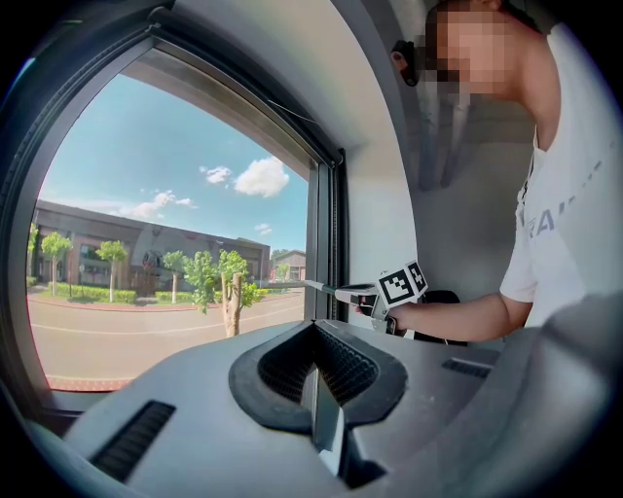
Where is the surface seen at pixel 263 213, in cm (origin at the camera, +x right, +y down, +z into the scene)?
(-15.0, -10.5, 44.0)

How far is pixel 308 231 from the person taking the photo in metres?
0.602

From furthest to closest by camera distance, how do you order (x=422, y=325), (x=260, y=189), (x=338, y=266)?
(x=338, y=266)
(x=260, y=189)
(x=422, y=325)

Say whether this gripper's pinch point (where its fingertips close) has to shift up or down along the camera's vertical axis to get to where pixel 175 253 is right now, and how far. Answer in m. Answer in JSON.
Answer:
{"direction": "up", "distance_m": 0.040}

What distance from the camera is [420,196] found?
130.9 centimetres

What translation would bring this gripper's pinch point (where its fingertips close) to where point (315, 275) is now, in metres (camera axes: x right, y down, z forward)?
(0.009, 0.064, 0.490)

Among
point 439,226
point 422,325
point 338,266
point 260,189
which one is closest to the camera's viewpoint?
point 422,325

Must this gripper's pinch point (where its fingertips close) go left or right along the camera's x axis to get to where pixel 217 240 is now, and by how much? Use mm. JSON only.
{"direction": "left", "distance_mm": 242}

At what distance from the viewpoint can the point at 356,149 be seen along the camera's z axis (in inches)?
25.07

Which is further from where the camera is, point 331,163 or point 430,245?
point 430,245

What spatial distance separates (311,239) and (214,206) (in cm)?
38.5

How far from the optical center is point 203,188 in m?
0.301

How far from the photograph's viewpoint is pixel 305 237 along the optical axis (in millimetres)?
587

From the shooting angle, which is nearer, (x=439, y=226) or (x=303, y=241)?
(x=303, y=241)

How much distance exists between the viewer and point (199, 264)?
0.294m

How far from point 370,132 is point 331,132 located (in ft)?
0.587

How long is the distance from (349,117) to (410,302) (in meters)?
0.691

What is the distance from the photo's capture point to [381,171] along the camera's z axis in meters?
0.559

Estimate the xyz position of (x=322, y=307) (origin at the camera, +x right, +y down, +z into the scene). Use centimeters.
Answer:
(4.3, 24.2, 56.4)

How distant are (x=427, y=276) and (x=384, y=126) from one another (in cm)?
131.6

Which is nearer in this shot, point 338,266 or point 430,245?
point 338,266

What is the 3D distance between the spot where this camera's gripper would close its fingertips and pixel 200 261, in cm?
32.8

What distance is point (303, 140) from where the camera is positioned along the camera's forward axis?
1.549 feet

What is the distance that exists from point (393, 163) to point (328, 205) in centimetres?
33.7

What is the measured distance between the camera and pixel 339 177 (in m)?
0.641

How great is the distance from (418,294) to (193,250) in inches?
18.31

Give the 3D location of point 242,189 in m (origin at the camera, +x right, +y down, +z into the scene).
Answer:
(-0.197, -0.167, 0.385)
